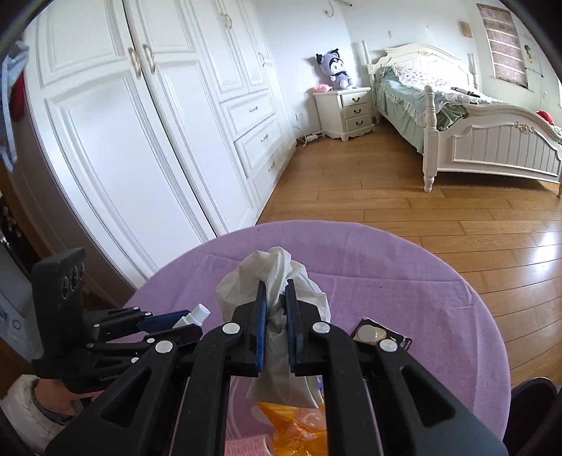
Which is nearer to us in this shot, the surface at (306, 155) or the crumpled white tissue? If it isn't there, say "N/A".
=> The crumpled white tissue
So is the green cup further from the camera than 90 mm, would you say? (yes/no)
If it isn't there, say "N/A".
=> N/A
